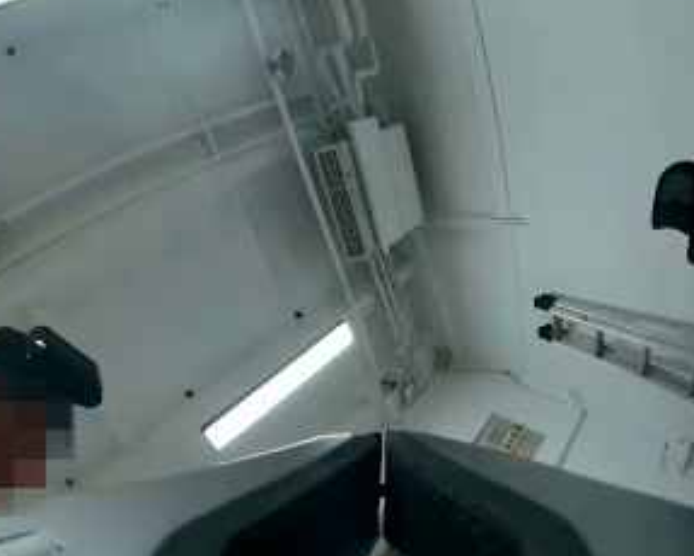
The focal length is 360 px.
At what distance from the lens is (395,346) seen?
3442 mm

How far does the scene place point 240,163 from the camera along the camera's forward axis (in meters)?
2.409

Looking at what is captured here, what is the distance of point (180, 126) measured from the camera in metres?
2.228

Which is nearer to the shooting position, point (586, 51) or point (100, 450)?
point (586, 51)

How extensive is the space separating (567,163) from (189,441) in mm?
3201

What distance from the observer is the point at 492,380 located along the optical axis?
3398 mm

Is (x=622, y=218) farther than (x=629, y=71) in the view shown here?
Yes

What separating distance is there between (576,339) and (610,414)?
877 millimetres

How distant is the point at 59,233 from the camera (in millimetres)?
1807

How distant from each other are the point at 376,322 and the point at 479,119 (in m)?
1.923

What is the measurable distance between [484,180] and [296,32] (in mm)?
1709

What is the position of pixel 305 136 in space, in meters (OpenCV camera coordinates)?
(-0.305, -1.003, 2.487)

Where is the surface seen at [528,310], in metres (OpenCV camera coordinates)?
(1.471, 0.281, 2.745)

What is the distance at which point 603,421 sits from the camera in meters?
2.564

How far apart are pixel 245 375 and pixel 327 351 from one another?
744mm

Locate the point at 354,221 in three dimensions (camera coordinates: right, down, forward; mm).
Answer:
(46, -393, 2494)

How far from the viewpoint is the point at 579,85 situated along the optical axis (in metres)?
1.633

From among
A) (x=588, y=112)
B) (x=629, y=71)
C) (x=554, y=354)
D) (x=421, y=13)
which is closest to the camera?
(x=629, y=71)

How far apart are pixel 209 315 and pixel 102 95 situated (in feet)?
5.210

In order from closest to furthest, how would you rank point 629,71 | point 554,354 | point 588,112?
point 629,71, point 588,112, point 554,354

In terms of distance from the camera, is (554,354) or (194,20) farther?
(554,354)

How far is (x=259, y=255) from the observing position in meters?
2.673

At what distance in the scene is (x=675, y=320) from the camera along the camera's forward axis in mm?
1809
